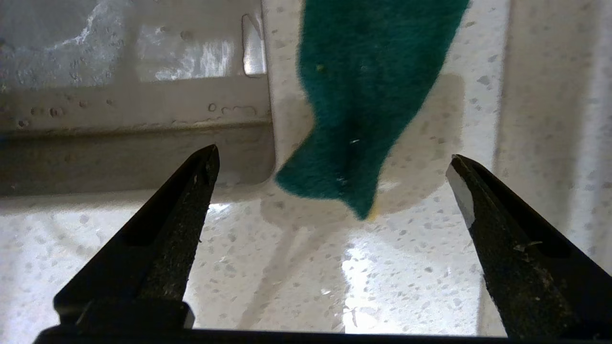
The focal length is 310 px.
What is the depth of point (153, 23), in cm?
30.6
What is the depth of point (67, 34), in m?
0.307
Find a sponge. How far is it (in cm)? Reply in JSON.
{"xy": [375, 44], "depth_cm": 12.4}
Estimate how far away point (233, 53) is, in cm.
31.3
